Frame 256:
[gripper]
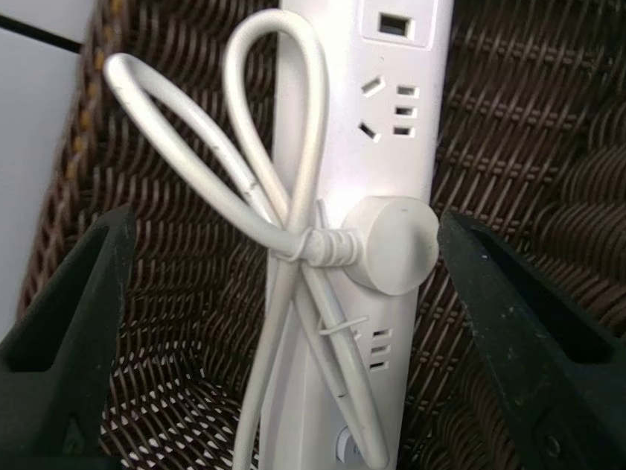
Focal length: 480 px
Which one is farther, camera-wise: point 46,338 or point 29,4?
point 29,4
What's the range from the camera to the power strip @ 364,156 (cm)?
15.9
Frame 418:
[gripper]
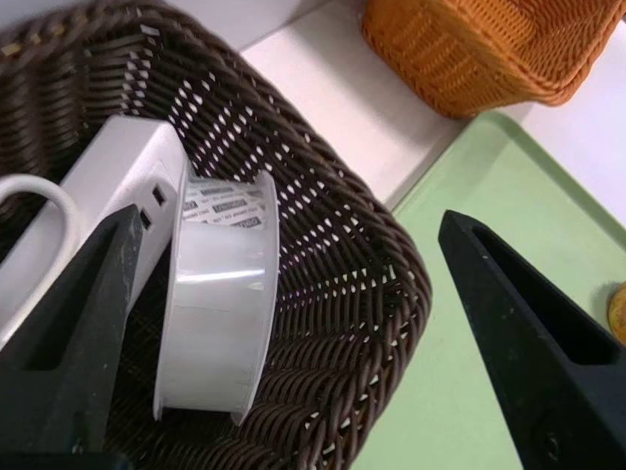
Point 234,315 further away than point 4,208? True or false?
False
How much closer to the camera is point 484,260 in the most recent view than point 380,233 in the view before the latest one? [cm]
5.0
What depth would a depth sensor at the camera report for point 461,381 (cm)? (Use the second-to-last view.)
20.9
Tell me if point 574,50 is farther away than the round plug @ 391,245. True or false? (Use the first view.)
True
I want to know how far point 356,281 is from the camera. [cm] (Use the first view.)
16.3
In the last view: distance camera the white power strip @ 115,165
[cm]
19.5
